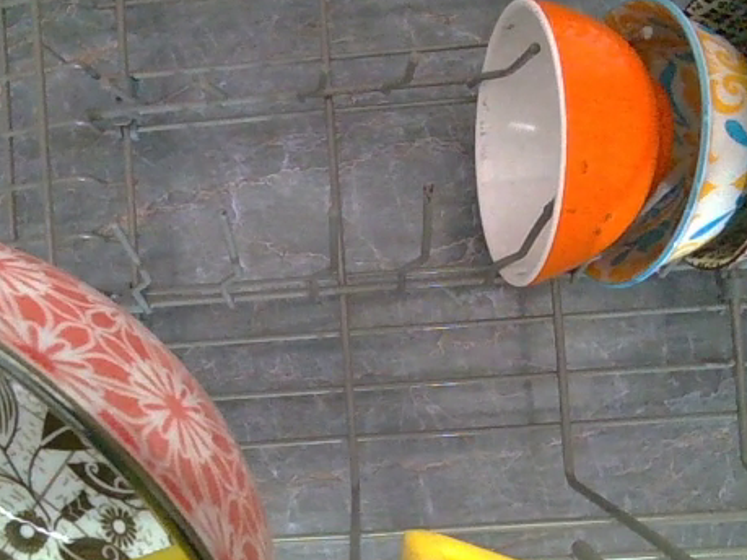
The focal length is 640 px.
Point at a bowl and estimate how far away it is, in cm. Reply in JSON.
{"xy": [567, 144], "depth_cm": 21.6}
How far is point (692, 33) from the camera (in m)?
0.226
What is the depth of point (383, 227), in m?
0.362
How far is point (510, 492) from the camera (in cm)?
35.4
